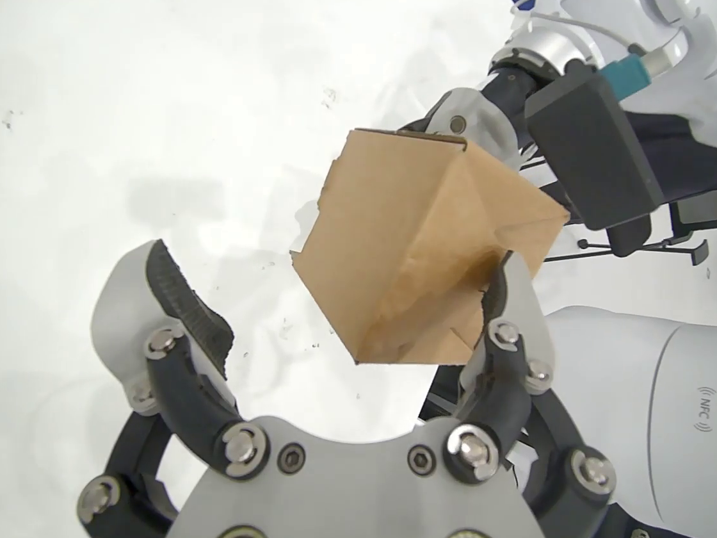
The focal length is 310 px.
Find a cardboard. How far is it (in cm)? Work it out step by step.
Position in the image: (418, 220)
Edge pixels: (353, 357), (476, 145)
Apparent size = √((476 - 353)² + (357 - 145)²) = 245 px
Real size ≈ 8.7 cm
Depth = focal length · real size / apparent size = 310 · 8.7 / 245 = 11.0 cm
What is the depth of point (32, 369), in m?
0.201
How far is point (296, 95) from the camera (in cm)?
31.0
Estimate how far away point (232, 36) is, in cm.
28.2
